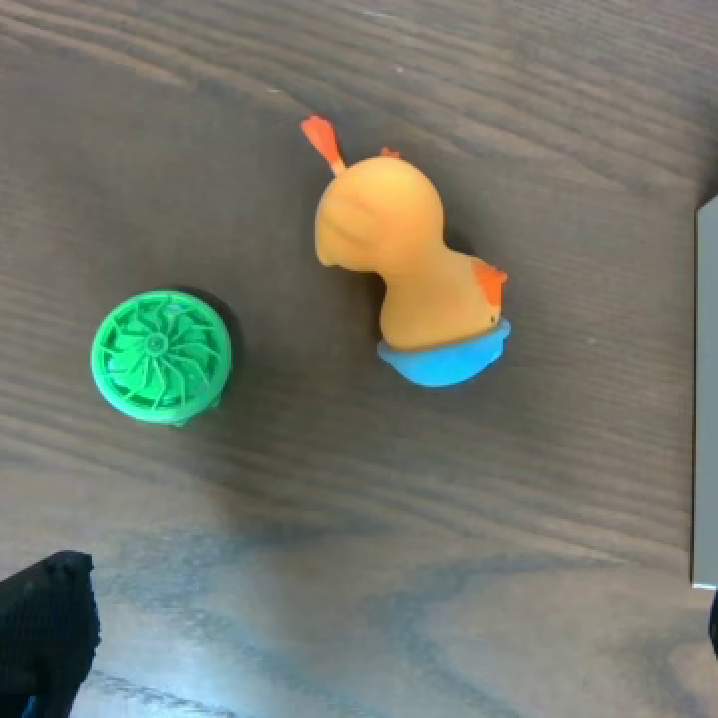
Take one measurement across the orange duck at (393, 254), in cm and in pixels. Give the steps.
Physical span ≈ 9.6 cm
Edges: (333, 178), (484, 368)
Span in the image = √((484 - 333)² + (368 - 178)²) = 243 px
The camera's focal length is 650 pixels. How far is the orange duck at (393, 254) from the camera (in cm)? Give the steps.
Depth = focal length × physical span / span in the image = 650 × 9.6 / 243 = 25.7 cm
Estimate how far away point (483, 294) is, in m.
0.25
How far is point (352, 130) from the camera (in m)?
0.31
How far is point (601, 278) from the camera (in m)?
0.32
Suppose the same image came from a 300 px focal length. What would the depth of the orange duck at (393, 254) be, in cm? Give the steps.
Depth = focal length × physical span / span in the image = 300 × 9.6 / 243 = 11.9 cm
